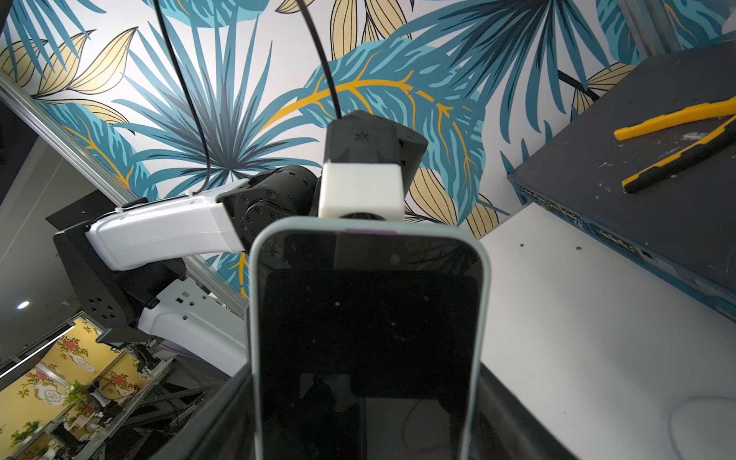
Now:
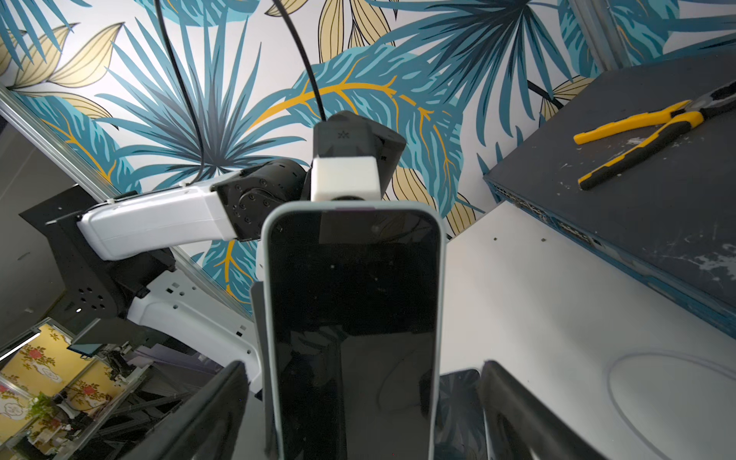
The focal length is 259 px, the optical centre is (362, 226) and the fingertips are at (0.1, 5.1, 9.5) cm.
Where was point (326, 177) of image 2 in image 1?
[337, 188]
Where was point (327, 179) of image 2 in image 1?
[338, 190]
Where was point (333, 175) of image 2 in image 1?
[346, 186]
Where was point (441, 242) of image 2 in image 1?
[483, 281]
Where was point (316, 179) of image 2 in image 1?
[325, 190]
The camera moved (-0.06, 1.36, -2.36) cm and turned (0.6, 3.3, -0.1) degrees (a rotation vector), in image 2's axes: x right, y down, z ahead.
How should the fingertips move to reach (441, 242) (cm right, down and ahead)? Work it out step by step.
In image 1: (483, 281)
Lens distortion: small
Corrected for the turn = (483, 281) rotated by (-0.6, -3.3, 0.1) degrees = (465, 283)
Disparity in y = 283 − 242 = 41 px
Pixels from centre = 283 − 226 = 57 px
Depth = (focal length × move down − pixels from centre × move ahead) ÷ disparity = (259 × 1.36 − 57 × (-2.36)) ÷ 41 = (352.24 − (-134.52)) ÷ 41 = 486.76 ÷ 41 = 11.9 cm
Right of the camera = (x − centre x) × depth ÷ focal length = (441 − 362) × 11.9 ÷ 259 = 3.6 cm
Down from the camera = (y − centre y) × depth ÷ focal length = (242 − 226) × 11.9 ÷ 259 = 0.7 cm
Offset = (right, down, depth) − fingertips = (3.6, 0.7, 11.9) − (0.1, 5.1, 9.5) = (3.5, -4.4, 2.4) cm
Between the fingers? no
